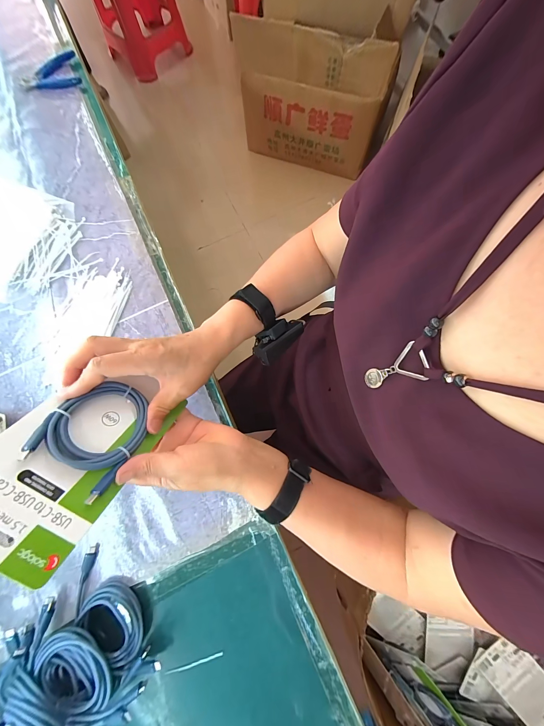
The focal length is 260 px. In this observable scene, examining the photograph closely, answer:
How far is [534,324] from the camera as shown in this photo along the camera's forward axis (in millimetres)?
140

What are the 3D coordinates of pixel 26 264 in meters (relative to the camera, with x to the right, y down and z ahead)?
(-0.385, -0.154, 0.406)

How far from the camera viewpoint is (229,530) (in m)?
0.33

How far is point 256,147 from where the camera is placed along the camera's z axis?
1363 millimetres

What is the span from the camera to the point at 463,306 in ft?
0.55

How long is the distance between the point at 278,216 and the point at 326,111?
428mm

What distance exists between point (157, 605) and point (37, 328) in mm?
415

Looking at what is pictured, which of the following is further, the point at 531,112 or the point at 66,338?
the point at 66,338

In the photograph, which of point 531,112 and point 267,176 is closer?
point 531,112

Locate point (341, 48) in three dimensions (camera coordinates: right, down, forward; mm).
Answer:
(236, -1061, 873)

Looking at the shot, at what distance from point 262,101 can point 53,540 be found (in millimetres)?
1570

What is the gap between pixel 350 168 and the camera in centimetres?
124.3

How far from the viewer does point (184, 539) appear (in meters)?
0.33

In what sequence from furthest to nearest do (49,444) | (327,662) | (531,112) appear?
1. (327,662)
2. (49,444)
3. (531,112)

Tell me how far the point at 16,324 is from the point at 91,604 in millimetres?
393

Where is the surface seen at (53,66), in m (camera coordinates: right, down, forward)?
(-0.421, -0.571, 0.499)

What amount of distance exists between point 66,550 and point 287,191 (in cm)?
152.3

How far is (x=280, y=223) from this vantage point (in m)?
1.31

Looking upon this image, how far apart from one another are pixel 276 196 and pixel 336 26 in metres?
0.68

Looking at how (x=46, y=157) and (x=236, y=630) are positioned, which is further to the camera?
(x=46, y=157)

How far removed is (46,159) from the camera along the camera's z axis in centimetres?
45.3

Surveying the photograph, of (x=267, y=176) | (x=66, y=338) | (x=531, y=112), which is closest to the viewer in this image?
(x=531, y=112)

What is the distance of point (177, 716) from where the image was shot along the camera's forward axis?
11.46 inches
